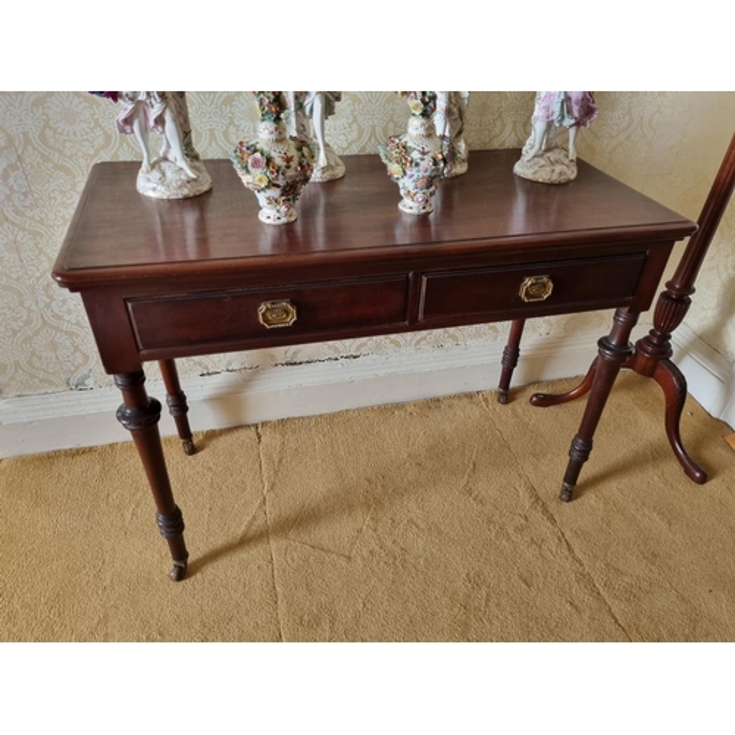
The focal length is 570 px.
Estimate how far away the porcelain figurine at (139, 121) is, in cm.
112.9
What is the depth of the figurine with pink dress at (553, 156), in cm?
131.5
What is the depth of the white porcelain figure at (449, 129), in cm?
128.5
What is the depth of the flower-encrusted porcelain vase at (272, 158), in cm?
100.0
